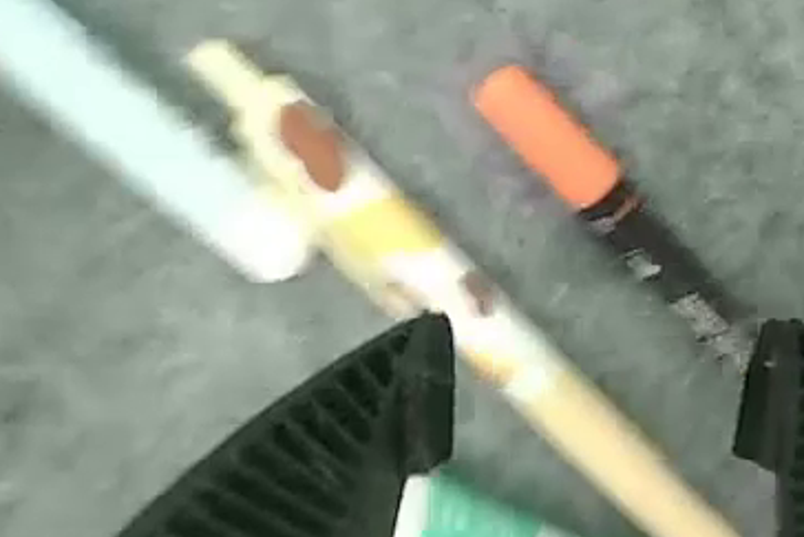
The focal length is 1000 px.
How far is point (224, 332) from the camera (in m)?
0.175
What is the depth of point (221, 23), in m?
0.164
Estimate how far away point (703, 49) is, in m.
0.179
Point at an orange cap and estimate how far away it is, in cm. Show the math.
Pixel: (517, 104)
Edges: (488, 77), (603, 192)
Span in the image = √((603 - 488)² + (192 - 77)²) = 163 px
True span ≈ 3.0 cm
Depth = focal length × true span / span in the image = 1000 × 3.0 / 163 = 18.4 cm
